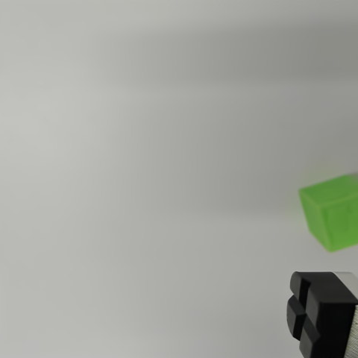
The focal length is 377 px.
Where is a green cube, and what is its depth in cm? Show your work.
Position in the image: (342, 212)
Edge pixels: (331, 179), (351, 245)
Span in pixels = sqrt((351 - 331)**2 + (245 - 179)**2) = 69 px
True span ~ 7.3 cm
Depth = focal length * true span / span in pixels = 377 * 7.3 / 69 = 39.9 cm
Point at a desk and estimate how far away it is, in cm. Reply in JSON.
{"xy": [141, 135], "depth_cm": 41.2}
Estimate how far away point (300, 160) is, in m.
0.413
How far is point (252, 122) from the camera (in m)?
0.404
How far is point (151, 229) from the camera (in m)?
0.443
